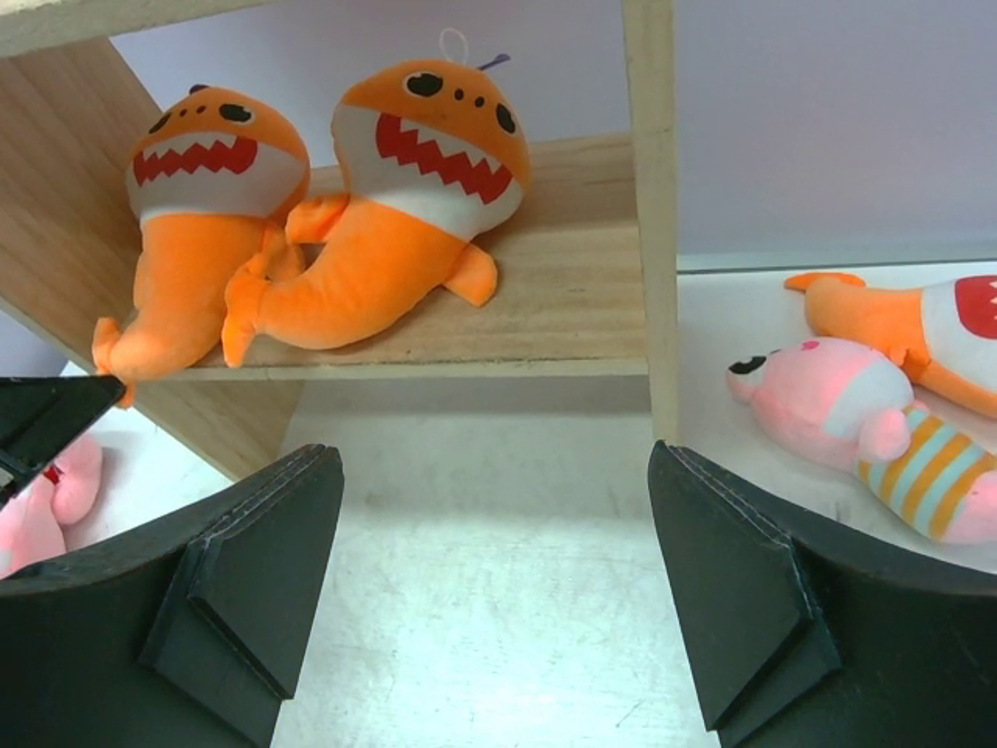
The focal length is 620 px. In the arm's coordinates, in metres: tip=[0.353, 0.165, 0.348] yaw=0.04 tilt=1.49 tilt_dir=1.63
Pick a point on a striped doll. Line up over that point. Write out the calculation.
Striped doll: pixel (829, 398)
Spot straight below the gripper: (622, 681)
Gap right in the image ≈ 0.167 m
Gap up in the image ≈ 0.155 m
Image right, in the arm's axes = (cos(yaw), sin(yaw)) = (cos(0.04), sin(0.04)) = (0.999, 0.040)
Image up, in the arm's axes = (-sin(yaw), cos(yaw)) = (-0.040, 0.999)
Move = gap right × image right + gap up × image up = 0.167 × (0.999, 0.040) + 0.155 × (-0.040, 0.999) = (0.161, 0.162) m
New position = tip + move = (0.353, 0.165) + (0.161, 0.162) = (0.514, 0.327) m
Distance to move = √(0.161² + 0.162²) = 0.228 m
Lined up before moving (within 0.02 m)? 0.228 ≥ 0.02, so no
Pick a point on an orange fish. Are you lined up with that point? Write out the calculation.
Orange fish: pixel (427, 133)
Spot straight below the gripper: (622, 681)
Gap right in the image ≈ -0.051 m
Gap up in the image ≈ 0.236 m
Image right, in the arm's axes = (cos(yaw), sin(yaw)) = (cos(0.04), sin(0.04)) = (0.999, 0.040)
Image up, in the arm's axes = (-sin(yaw), cos(yaw)) = (-0.040, 0.999)
Move = gap right × image right + gap up × image up = -0.051 × (0.999, 0.040) + 0.236 × (-0.040, 0.999) = (-0.060, 0.234) m
New position = tip + move = (0.353, 0.165) + (-0.060, 0.234) = (0.293, 0.399) m
Distance to move = √((-0.060)² + 0.234²) = 0.242 m
Lined up (within 0.02 m)? 0.242 ≥ 0.02, so no
